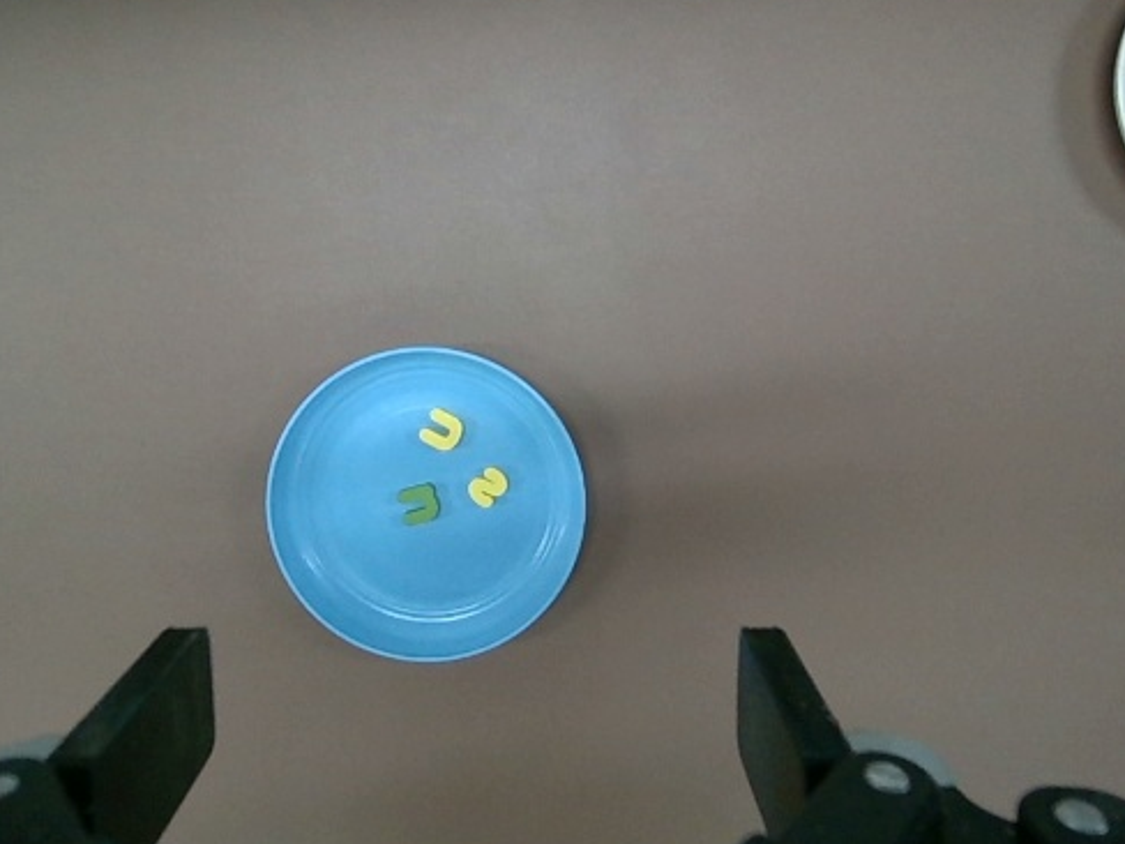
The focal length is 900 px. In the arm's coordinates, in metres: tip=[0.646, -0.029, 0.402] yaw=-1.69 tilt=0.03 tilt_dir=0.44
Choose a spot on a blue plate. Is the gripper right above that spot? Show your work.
Blue plate: pixel (427, 476)
Where the gripper would land: (529, 362)
Error right in the picture ≈ -0.065 m
Error up in the picture ≈ -0.071 m
Picture right, in the arm's axes = (cos(yaw), sin(yaw)) = (cos(-1.69), sin(-1.69)) = (-0.119, -0.993)
Picture up, in the arm's axes = (-sin(yaw), cos(yaw)) = (0.993, -0.119)
Move = error right · picture right + error up · picture up = -0.065 · (-0.119, -0.993) + (-0.071) · (0.993, -0.119) = (-0.063, 0.073) m
Goal = tip + move = (0.646, -0.029) + (-0.063, 0.073) = (0.583, 0.044) m
Distance to move = √((-0.063)² + 0.073²) = 0.096 m
Lined up (within 0.02 m)? 0.096 ≥ 0.02, so no
